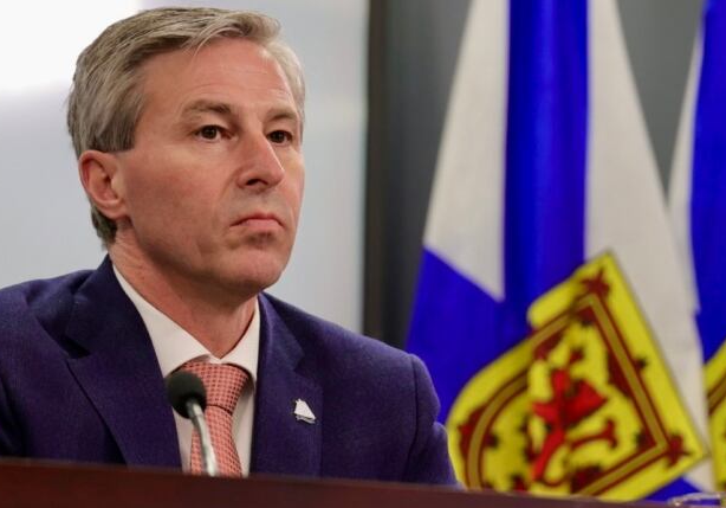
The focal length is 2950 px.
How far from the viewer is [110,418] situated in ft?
13.9

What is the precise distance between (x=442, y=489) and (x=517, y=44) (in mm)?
4625

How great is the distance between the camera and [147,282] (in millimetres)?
4715

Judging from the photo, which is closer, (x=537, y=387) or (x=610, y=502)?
(x=610, y=502)

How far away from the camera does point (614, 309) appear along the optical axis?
22.7 feet

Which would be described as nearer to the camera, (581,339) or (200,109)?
(200,109)

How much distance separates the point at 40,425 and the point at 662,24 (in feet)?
12.7

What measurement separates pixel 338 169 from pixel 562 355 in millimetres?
909

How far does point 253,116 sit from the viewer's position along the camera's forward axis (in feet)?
15.4

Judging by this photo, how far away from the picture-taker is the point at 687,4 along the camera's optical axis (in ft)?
25.4

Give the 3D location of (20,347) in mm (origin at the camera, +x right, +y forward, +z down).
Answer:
(-503, 4324, 137)

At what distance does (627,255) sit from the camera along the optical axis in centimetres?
698

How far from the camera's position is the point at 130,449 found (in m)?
4.20

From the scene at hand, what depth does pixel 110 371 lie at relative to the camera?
440 centimetres

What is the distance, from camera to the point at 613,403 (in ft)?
22.4

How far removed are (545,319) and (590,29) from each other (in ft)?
2.52

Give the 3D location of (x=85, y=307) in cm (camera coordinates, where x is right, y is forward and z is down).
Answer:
(-43, 459, 8)

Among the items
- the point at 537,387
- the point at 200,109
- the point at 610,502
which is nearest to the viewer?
the point at 610,502

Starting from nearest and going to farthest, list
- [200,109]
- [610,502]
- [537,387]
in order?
1. [610,502]
2. [200,109]
3. [537,387]

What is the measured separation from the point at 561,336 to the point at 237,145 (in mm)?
2373

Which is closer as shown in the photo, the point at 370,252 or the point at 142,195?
the point at 142,195

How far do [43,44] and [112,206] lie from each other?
2.30 meters

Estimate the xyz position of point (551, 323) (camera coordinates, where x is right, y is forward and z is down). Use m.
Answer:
(0.44, 6.92, 0.16)
